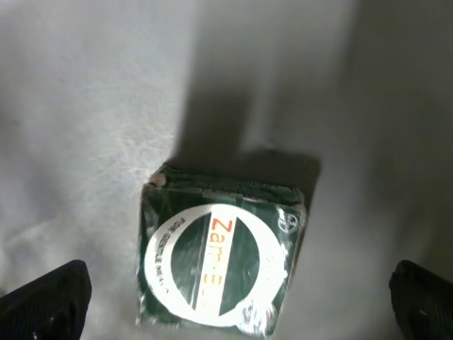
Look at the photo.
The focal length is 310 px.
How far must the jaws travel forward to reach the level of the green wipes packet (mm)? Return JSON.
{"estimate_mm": 23}
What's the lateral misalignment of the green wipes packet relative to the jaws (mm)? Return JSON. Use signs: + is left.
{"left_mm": 5}
